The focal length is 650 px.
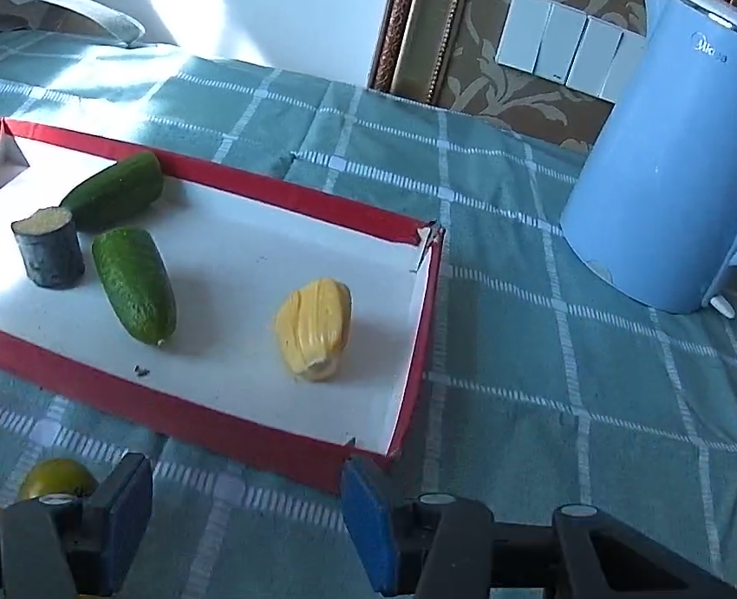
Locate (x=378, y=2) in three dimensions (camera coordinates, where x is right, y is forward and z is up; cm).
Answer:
(2.3, 71.6, 35.1)

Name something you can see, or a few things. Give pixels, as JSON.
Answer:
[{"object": "red tray", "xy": [114, 373]}, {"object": "green tomato", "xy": [55, 478]}]

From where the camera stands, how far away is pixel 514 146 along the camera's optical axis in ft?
2.072

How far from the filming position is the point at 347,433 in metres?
0.306

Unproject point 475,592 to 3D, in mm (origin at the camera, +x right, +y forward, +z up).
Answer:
(14, 71, -34)

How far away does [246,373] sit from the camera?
12.57 inches

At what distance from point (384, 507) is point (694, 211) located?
1.428 ft

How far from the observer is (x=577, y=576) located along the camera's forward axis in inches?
2.90

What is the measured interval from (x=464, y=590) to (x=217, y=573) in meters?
0.196

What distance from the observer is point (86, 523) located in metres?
0.085

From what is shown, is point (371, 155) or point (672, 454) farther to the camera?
point (371, 155)

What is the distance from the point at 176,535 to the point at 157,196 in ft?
0.762

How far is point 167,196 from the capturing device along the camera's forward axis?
412 millimetres

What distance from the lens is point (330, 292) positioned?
319mm

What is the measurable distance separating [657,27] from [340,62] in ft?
1.436

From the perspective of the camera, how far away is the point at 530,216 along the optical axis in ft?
1.747

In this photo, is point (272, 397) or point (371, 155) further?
point (371, 155)

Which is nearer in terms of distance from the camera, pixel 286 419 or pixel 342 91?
pixel 286 419
